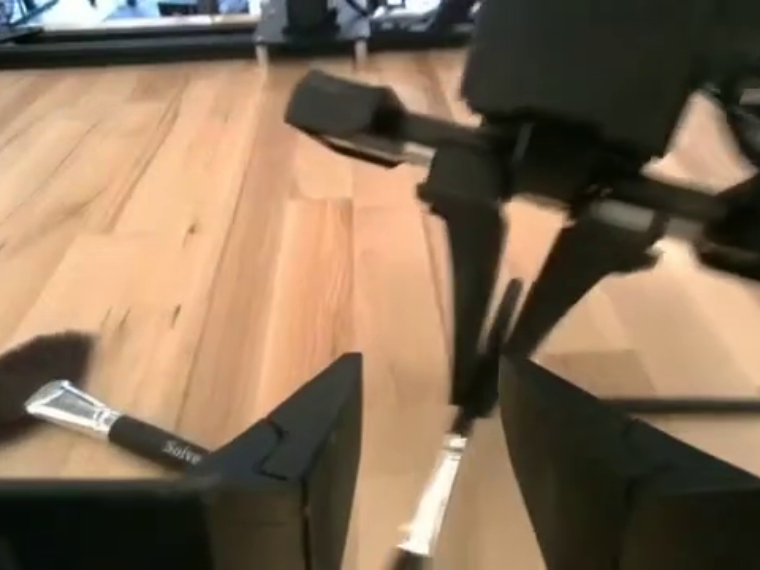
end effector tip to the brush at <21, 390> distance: 21.4 centimetres
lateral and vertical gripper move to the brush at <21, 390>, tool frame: 17.6 centimetres left, then 6.6 centimetres down
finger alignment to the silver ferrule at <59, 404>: 15.1 centimetres left, then 6.5 centimetres down
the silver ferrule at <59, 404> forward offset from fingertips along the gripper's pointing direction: 9.1 centimetres
